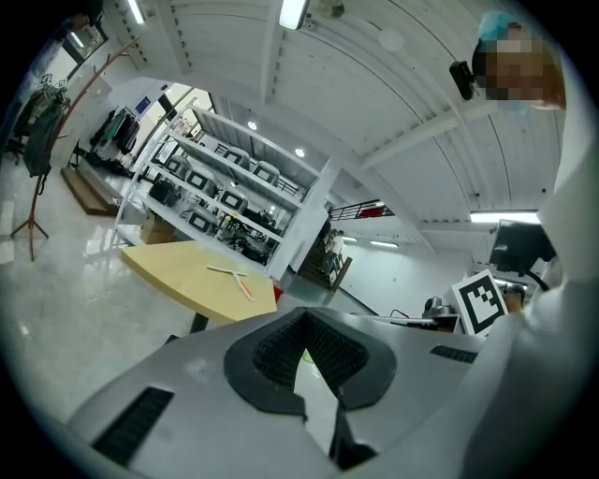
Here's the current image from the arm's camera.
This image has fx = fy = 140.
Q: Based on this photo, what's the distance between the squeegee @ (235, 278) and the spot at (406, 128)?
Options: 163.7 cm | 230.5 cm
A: 230.5 cm
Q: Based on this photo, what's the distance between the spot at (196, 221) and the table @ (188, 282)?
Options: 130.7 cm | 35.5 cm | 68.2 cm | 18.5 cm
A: 130.7 cm
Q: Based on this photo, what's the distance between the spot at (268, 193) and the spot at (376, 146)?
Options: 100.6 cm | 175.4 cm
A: 175.4 cm
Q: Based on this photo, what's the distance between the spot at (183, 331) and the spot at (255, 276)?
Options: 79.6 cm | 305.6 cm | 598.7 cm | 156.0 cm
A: 79.6 cm
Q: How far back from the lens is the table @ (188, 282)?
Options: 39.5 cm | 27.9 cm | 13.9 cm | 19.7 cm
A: 39.5 cm
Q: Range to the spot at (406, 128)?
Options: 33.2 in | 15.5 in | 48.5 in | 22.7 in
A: 48.5 in
